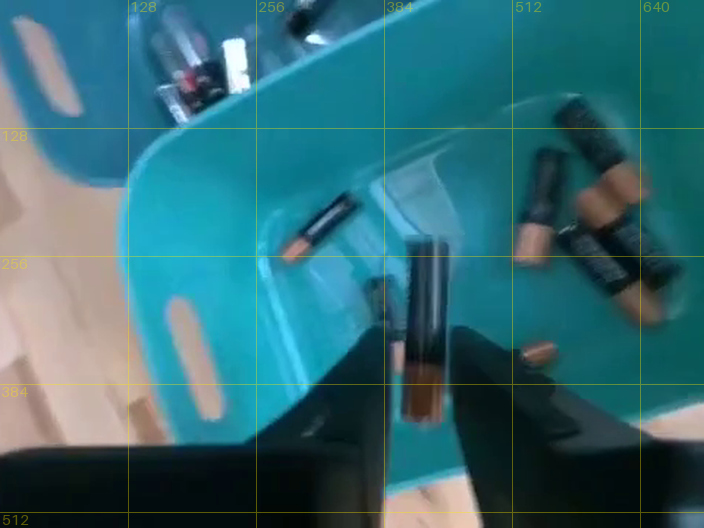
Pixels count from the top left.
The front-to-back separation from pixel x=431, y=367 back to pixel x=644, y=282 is 8cm.
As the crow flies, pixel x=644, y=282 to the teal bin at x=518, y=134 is 8cm.
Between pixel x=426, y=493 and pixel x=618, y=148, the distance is 17cm.
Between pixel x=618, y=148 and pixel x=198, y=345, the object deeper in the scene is pixel x=198, y=345.
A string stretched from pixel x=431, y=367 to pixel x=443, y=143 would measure 13cm.
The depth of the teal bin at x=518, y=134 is 20cm.
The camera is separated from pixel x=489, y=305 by 21cm.
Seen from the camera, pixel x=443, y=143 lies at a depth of 21cm.
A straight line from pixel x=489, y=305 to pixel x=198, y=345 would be 14cm long.
